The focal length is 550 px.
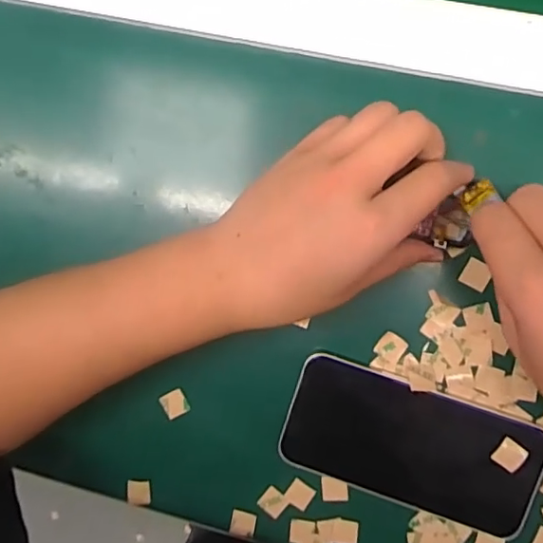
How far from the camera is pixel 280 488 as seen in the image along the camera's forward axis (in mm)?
340

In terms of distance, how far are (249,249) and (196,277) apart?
31 millimetres

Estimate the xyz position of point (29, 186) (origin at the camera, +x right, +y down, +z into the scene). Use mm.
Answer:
(-153, -54, 346)

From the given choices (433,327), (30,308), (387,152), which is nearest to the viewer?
(387,152)

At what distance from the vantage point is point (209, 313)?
0.906 ft

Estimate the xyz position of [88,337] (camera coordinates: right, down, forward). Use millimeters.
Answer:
(-90, 32, 268)

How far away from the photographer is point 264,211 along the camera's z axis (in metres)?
0.27

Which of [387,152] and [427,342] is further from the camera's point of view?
[427,342]

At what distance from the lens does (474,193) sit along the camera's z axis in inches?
11.50

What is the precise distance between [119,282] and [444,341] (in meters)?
0.19

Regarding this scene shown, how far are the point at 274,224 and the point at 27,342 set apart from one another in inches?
5.35

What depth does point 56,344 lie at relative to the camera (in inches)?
10.54

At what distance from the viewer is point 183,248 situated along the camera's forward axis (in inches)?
11.22

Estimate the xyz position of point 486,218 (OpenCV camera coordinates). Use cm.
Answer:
(9.7, -2.4, 24.7)

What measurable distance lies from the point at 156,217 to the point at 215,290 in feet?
0.29

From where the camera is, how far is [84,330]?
0.881ft

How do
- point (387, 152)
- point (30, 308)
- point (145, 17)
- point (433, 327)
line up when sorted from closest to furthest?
point (387, 152) → point (30, 308) → point (433, 327) → point (145, 17)

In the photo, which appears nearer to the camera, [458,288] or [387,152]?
[387,152]

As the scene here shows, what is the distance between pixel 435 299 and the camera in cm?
31.6

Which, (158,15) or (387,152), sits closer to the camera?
(387,152)

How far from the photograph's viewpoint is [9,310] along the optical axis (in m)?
0.29

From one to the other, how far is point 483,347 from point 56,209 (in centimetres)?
27.3

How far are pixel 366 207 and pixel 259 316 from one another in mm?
78
